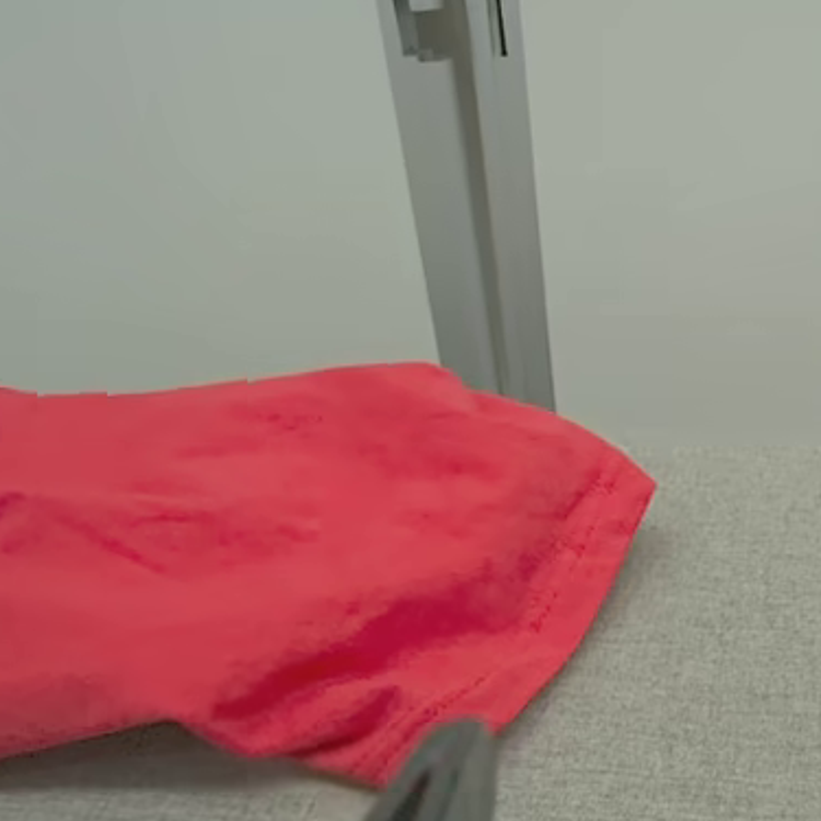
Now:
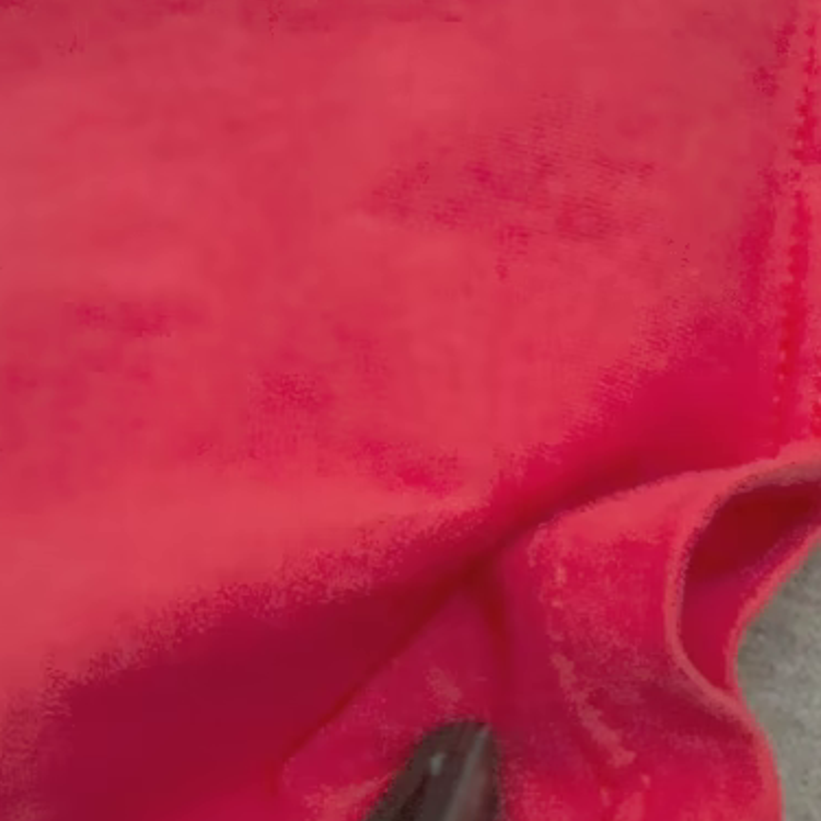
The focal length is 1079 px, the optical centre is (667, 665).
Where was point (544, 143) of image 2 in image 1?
[334, 516]
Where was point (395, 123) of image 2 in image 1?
[278, 516]
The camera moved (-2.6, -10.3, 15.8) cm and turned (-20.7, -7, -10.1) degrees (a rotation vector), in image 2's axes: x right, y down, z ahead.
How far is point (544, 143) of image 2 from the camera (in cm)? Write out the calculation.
Match in image 1: (334, 516)
Lens distortion: small
Corrected for the turn = (334, 516) rotated by (20.7, 7, 10.1) degrees = (511, 37)
Parallax in y = 37 - 143 = -106 px
Pixels from centre = 37 - 665 = -628 px
Depth = (focal length * move down - pixels from centre * move ahead) / parallax = (1079 * (-10.3) - (-628) * 15.8) / (-106) = (-11113.7 - (-9922.4)) / (-106) = -1191.3 / (-106) = 11.2 cm
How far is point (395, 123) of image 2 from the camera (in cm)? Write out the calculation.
Match in image 1: (278, 516)
Lens distortion: small
Corrected for the turn = (278, 516) rotated by (20.7, 7, 10.1) degrees = (451, 28)
Parallax in y = 28 - 123 = -95 px
Pixels from centre = 28 - 665 = -637 px
Depth = (focal length * move down - pixels from centre * move ahead) / parallax = (1079 * (-10.3) - (-637) * 15.8) / (-95) = (-11113.7 - (-10064.6)) / (-95) = -1049.1 / (-95) = 11.0 cm
